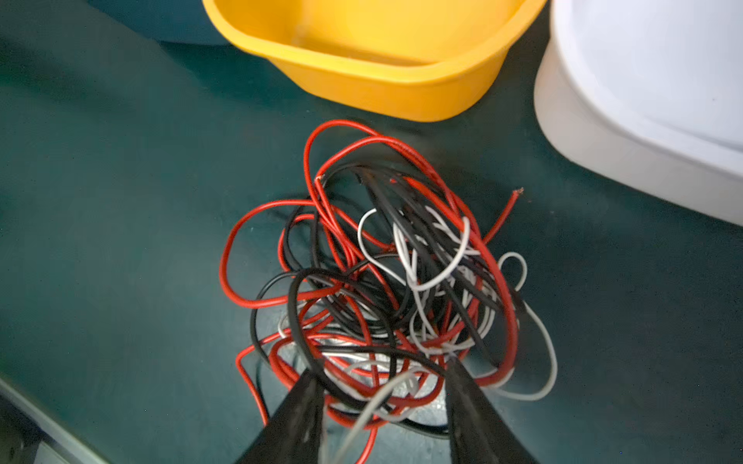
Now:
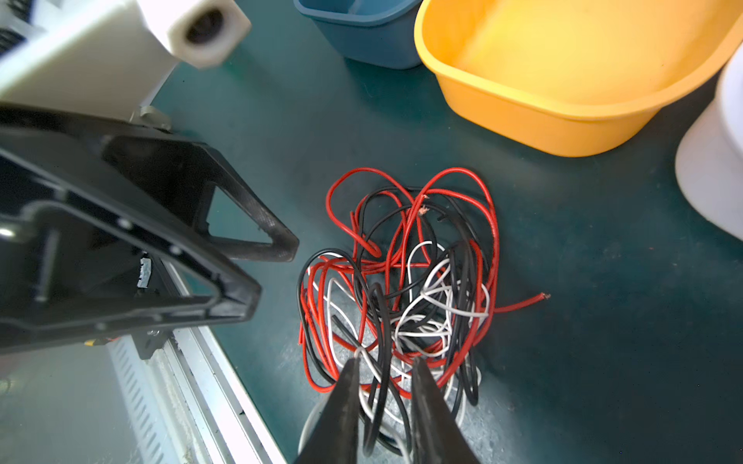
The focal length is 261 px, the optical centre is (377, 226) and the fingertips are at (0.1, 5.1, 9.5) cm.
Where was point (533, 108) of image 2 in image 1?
[387, 82]
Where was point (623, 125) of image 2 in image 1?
[479, 76]
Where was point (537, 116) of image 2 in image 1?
[394, 89]
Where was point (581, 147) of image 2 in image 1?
[447, 109]
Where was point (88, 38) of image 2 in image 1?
out of view
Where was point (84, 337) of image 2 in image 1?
out of view
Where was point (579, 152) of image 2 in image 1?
[447, 114]
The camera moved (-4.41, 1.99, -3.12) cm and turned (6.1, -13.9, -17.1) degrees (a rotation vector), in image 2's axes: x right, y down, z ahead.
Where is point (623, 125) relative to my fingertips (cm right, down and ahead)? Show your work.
Match in image 1: (479, 76)
Lens distortion: small, but non-square pixels can throw off triangulation
Estimated depth ≈ 14.2 cm
Right of the camera ≈ 13.4 cm
Down from the camera ≈ -5.1 cm
From the fingertips = (right, down, depth) − fingertips = (13.4, -5.1, 14.2) − (0.1, 5.1, 9.5) = (13.3, -10.2, 4.7) cm
If I closed now, would that point be between the fingertips? no
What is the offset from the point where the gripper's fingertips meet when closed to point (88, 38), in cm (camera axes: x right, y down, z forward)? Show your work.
Match in image 1: out of view, so can't triangulate
Estimated depth ≈ 8.2 cm
Right of the camera ≈ -9.1 cm
Down from the camera ≈ -5.5 cm
From the fingertips = (right, down, depth) − fingertips = (-9.1, -5.5, 8.2) − (0.1, 5.1, 9.5) = (-9.2, -10.6, -1.3) cm
If I closed now, would that point be between the fingertips? no
